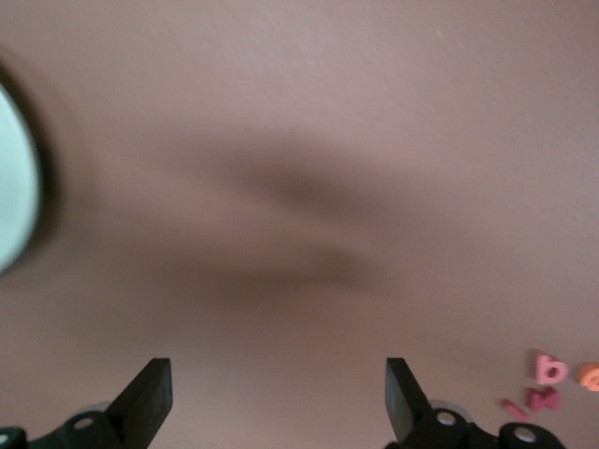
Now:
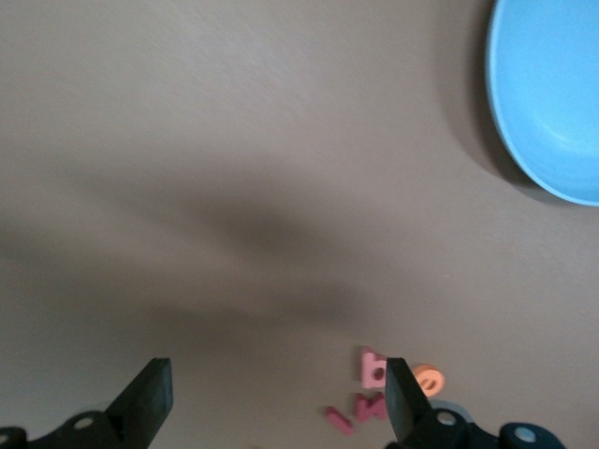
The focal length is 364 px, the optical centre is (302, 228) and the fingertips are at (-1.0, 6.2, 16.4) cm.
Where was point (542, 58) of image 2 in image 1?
out of view
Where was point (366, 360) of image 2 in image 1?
[540, 361]
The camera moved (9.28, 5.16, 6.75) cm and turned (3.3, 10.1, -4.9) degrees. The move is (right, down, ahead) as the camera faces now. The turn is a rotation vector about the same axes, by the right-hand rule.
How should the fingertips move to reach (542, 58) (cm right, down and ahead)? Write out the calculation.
Same point in image 1: out of view, so can't triangulate
Depth ≈ 22.7 cm
Right of the camera ≈ 15.2 cm
Down from the camera ≈ -10.7 cm
Offset = (right, down, depth) - fingertips = (15.2, -10.7, 22.7) - (-1.0, 6.2, 16.4) = (16.2, -16.9, 6.3) cm
Between the fingers? no
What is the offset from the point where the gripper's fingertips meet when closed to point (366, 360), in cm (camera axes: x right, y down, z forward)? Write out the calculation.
Same point in image 1: (540, 361)
Lens distortion: small
Corrected for the turn = (540, 361) rotated by (-3.3, -10.1, 4.9) degrees = (450, 388)
Parallax in x = 450 - 366 = 84 px
Pixels from centre = 450 - 302 = 148 px
Depth = (focal length * move right - pixels from centre * move ahead) / parallax = (364 * 9.28 - 148 * 6.75) / 84 = (3377.92 - 999) / 84 = 2378.92 / 84 = 28.3 cm
Right of the camera = (x - centre x) * depth / focal length = (366 - 302) * 28.3 / 364 = 5.0 cm
Down from the camera = (y - centre y) * depth / focal length = (360 - 228) * 28.3 / 364 = 10.3 cm
Offset = (right, down, depth) - fingertips = (5.0, 10.3, 28.3) - (-1.0, 6.2, 16.4) = (6.0, 4.1, 11.9) cm
Between the fingers? no
